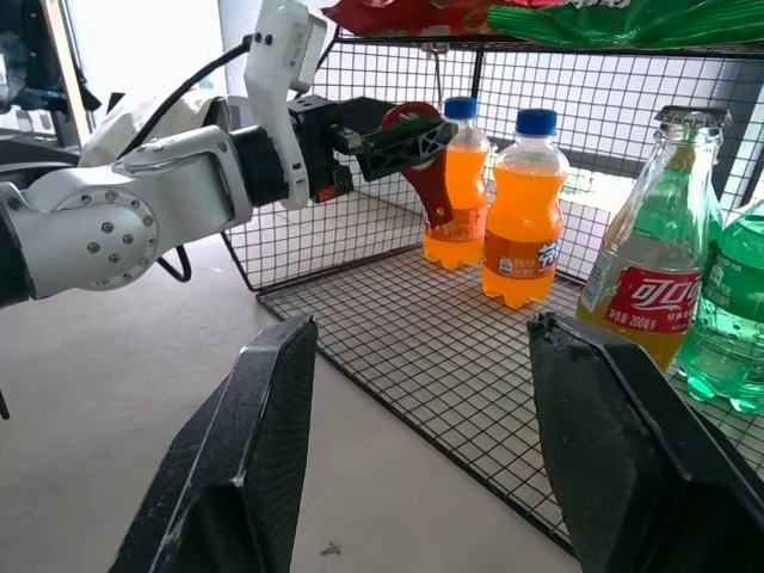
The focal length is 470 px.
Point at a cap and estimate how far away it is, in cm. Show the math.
Pixel: (534, 122)
Edges: (516, 122), (555, 122)
Apparent size = 555 - 516 = 39 px
Real size ≈ 2.9 cm
Depth = focal length * real size / apparent size = 470 * 2.9 / 39 = 34.9 cm
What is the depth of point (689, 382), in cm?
31.6
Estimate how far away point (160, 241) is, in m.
0.254
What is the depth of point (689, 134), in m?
0.216
